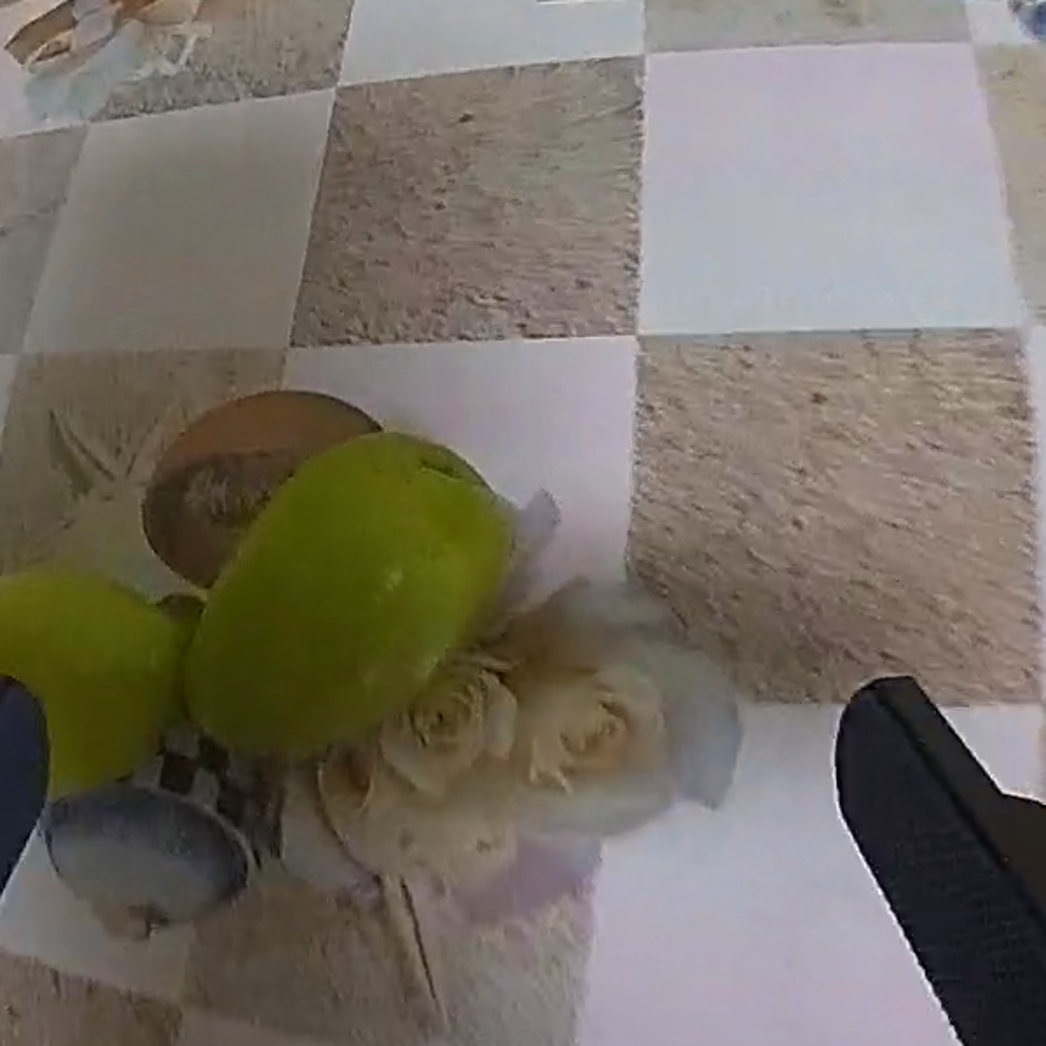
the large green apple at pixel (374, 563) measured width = 1.3 inches
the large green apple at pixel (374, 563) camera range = 5.6 inches
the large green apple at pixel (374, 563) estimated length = 2.1 inches
